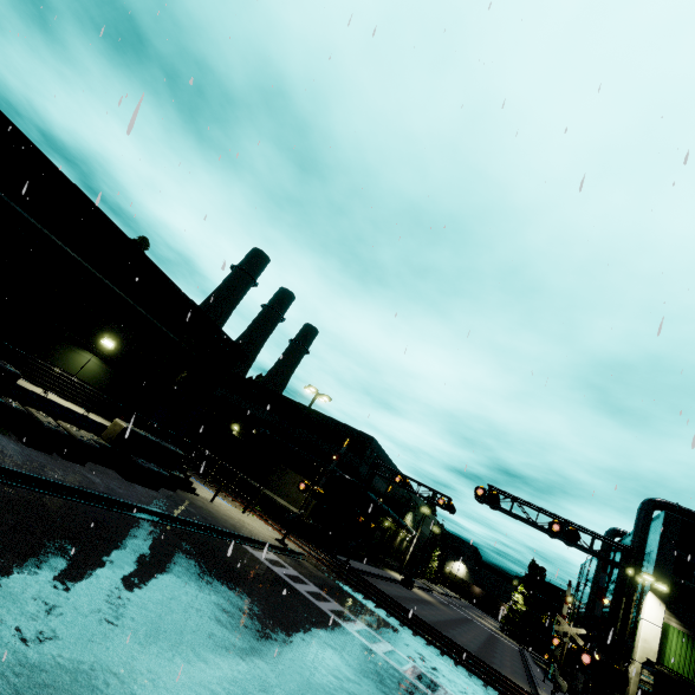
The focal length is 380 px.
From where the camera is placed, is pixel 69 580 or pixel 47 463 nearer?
pixel 69 580

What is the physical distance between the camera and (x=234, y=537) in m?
19.0

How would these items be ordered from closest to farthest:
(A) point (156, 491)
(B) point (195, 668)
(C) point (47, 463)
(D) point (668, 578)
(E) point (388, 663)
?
(B) point (195, 668)
(C) point (47, 463)
(E) point (388, 663)
(A) point (156, 491)
(D) point (668, 578)

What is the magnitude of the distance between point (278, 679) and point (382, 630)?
40.7 feet

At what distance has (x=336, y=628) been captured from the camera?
1479 centimetres

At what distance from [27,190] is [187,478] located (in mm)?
17549

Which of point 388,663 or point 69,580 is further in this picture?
point 388,663

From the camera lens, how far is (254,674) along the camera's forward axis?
830 centimetres

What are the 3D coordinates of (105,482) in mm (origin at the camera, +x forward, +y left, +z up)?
(14525, 9038, -5120)

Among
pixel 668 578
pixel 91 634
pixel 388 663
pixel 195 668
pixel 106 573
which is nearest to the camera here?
pixel 91 634

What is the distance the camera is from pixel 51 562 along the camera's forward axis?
800cm

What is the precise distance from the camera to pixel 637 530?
27.9 meters

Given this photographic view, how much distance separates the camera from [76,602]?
7.20 m

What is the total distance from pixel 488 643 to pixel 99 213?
175 feet

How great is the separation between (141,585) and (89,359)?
12.0m

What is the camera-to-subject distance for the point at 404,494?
52456mm

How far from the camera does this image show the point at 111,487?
14383mm

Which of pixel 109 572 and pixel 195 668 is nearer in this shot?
pixel 195 668

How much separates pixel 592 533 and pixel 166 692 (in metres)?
21.1

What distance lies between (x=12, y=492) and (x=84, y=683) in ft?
22.0

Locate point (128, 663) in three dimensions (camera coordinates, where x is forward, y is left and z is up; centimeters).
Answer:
(642, 362, -526)

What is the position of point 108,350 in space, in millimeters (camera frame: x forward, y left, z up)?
(18113, 11188, -193)

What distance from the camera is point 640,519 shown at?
28147 mm
